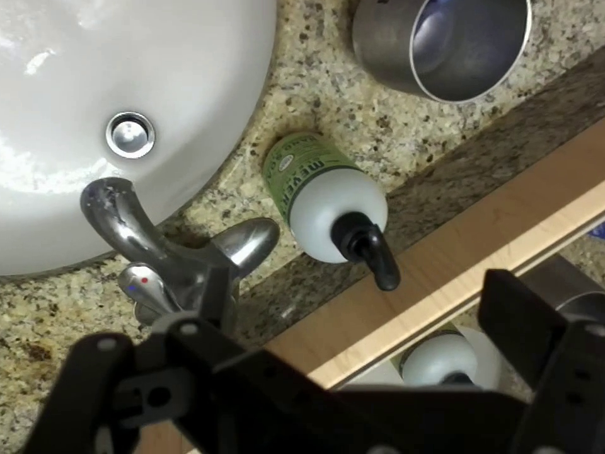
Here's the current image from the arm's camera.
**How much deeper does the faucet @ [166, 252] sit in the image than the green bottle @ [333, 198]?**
around 5.6 cm

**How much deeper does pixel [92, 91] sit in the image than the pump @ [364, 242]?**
around 7.1 cm

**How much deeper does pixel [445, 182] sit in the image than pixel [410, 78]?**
around 12.6 cm

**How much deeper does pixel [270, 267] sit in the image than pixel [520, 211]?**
around 9.4 cm

